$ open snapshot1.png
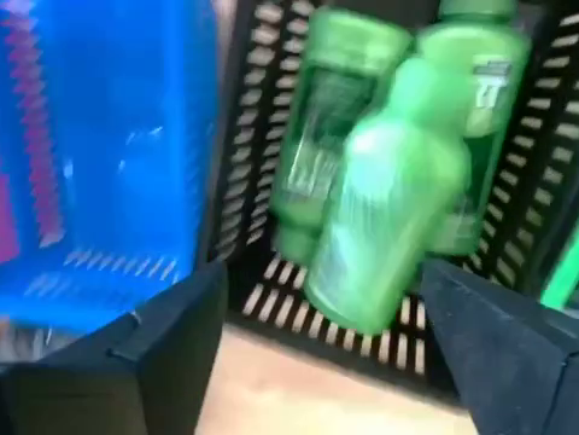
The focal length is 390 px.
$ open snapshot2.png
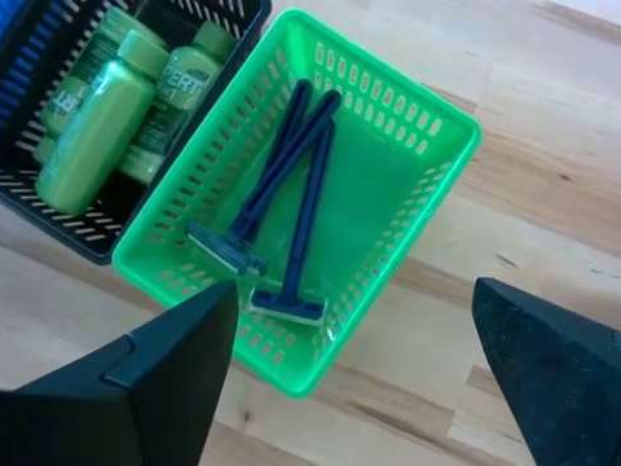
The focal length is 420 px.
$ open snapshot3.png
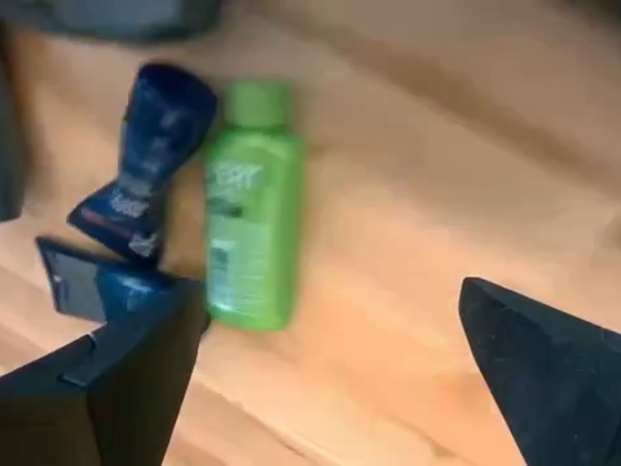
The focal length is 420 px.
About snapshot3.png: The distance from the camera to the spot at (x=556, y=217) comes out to 0.152 m.
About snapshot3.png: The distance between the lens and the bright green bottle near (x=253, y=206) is 0.162 m.
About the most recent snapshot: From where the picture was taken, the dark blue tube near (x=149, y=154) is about 0.168 m away.
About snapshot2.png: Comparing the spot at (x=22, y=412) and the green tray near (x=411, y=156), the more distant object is the green tray near (x=411, y=156).
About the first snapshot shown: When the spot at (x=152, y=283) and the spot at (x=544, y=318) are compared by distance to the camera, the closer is the spot at (x=544, y=318).
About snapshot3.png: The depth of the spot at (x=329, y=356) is 0.200 m.
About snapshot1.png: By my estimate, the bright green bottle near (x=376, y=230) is 0.129 m from the camera.
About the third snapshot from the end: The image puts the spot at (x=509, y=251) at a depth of 0.125 m.
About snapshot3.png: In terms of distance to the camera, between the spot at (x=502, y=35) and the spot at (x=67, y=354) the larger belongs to the spot at (x=502, y=35).
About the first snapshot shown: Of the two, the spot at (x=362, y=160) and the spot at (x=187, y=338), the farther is the spot at (x=362, y=160).
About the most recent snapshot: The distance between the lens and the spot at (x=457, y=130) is 0.151 m.
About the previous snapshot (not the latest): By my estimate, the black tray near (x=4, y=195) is 0.217 m from the camera.
